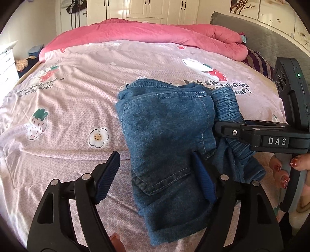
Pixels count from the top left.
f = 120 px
which of the point at x=170, y=131 and the bed at x=77, y=108 does the camera see from farther away
Answer:
The bed at x=77, y=108.
Distance of the point at x=88, y=106 from the lens?
Answer:
18.6 centimeters.
Need the farther of the point at x=104, y=113 and the point at x=83, y=155 from the camera.
Answer:
The point at x=104, y=113.
What's the depth to the point at x=207, y=194?
Answer:
6.8 centimeters.
How far into the scene is the point at x=67, y=74, counting from the camera?
Answer:
26.0 centimeters.
distance camera the point at x=202, y=78
Answer:
29.8 centimeters.
Can you measure the point at x=207, y=194 to the bed at x=77, y=108?
Answer:
22.4 centimeters.
